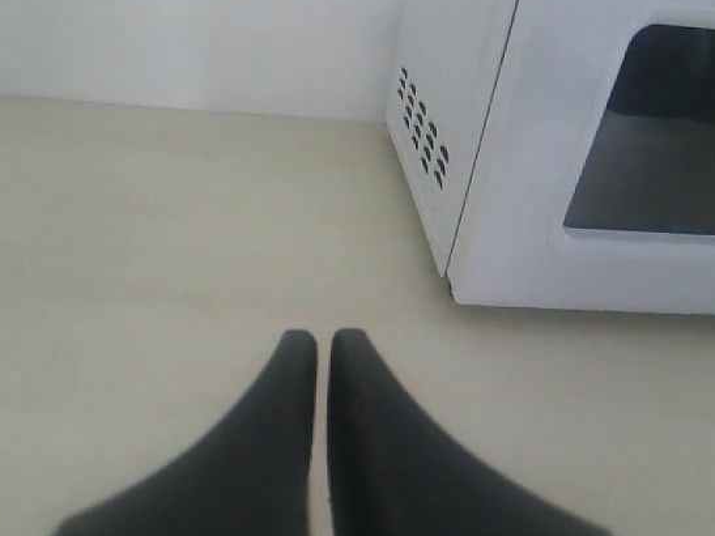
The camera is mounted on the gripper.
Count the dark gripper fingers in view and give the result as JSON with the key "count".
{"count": 2}
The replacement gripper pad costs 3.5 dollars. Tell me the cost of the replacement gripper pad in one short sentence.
The replacement gripper pad costs 3.5 dollars.
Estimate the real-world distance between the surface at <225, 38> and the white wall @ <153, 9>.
roughly 67 millimeters
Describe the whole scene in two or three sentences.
A white, boxy appliance that looks like a microwave, with a dark window and small vent holes in its side, stands at the right on a plain beige surface. A pale wall runs along the back. Two dark, blurry gripper fingers reach in from the bottom edge, and the rest of the surface is empty.
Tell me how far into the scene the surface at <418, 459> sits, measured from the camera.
roughly 75 millimeters
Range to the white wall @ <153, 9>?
roughly 560 millimeters
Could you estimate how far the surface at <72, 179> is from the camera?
roughly 505 millimeters
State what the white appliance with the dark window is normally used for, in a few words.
Heating food
